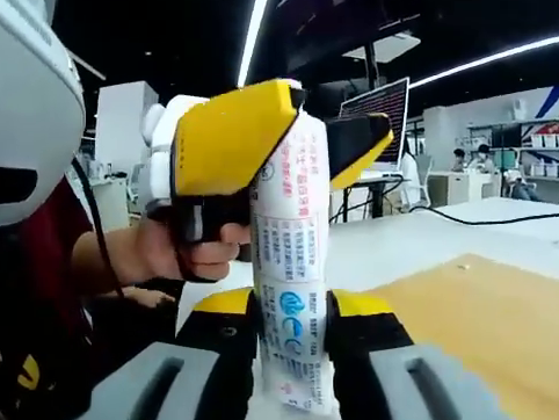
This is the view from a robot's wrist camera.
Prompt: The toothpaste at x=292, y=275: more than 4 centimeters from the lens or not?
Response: yes

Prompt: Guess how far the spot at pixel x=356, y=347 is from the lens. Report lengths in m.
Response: 0.068 meters

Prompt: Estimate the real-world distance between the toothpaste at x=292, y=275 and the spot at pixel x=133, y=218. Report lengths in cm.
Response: 403.9 centimeters

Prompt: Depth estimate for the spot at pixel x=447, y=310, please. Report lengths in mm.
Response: 153 millimeters

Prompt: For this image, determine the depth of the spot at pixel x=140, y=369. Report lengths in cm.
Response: 5.1 centimeters

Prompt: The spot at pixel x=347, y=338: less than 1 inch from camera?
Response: no

